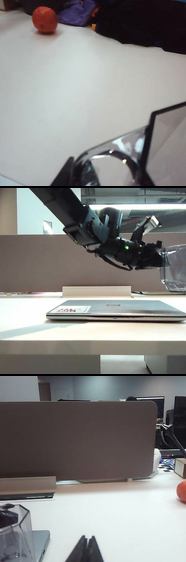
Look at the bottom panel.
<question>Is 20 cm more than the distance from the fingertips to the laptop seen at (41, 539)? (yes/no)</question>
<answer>no</answer>
